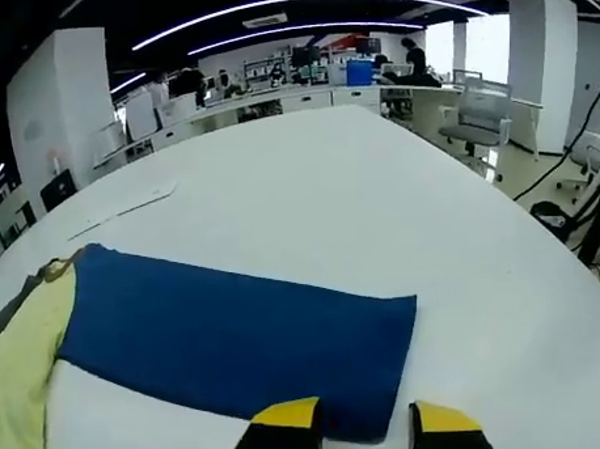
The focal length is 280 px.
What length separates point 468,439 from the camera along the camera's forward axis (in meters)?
0.055

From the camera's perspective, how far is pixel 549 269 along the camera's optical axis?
158 mm

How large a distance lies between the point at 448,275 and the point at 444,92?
267.9 cm

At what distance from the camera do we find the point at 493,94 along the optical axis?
69.78 inches

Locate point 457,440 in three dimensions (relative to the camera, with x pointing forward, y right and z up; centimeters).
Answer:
(5.6, 4.7, -6.8)

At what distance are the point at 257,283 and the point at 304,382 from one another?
0.095m

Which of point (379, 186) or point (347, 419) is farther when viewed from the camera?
point (379, 186)

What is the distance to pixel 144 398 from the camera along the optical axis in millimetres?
140

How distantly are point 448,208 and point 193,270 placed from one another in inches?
10.33

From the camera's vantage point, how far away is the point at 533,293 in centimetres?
14.3

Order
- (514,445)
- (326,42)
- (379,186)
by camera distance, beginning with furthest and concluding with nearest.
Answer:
(326,42) → (379,186) → (514,445)

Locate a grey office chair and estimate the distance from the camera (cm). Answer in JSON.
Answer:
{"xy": [478, 114], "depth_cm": 189.0}

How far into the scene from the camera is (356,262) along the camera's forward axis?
0.213 m

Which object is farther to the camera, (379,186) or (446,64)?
(446,64)

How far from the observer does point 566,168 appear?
2.149 metres

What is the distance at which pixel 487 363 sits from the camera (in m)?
0.114

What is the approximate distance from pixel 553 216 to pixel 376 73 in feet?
6.313

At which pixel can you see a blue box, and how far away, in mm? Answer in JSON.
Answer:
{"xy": [362, 70], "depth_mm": 2132}

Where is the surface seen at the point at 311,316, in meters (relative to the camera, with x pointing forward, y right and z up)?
(0.173, 0.006, -0.059)
